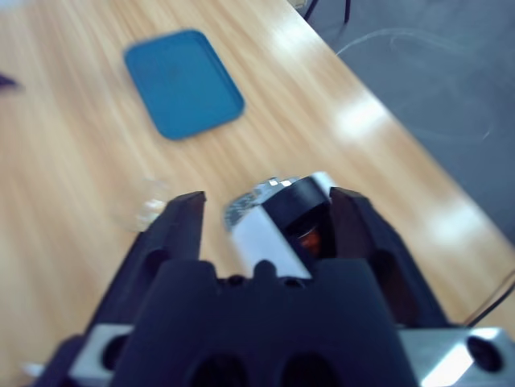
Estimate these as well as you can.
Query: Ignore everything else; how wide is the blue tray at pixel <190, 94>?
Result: Something like 171 millimetres.
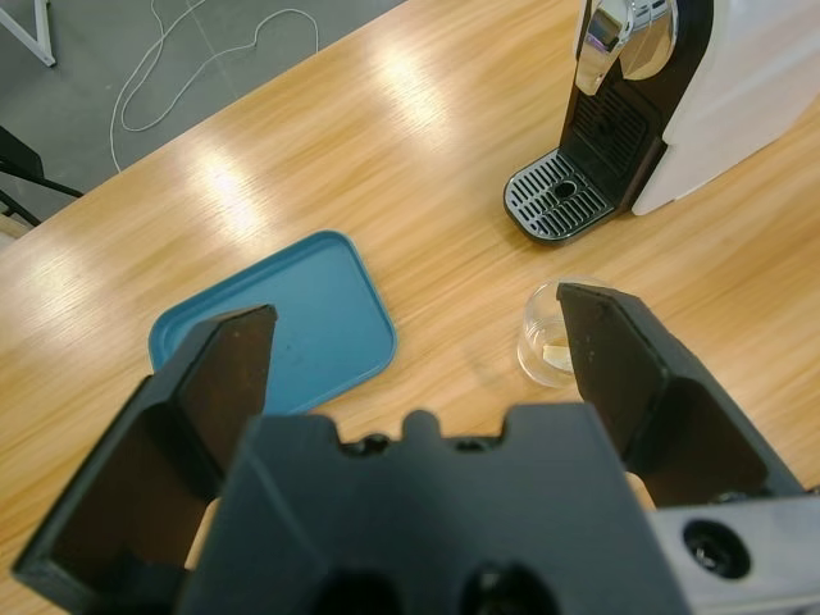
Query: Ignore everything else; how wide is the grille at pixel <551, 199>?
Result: Something like 74 millimetres.
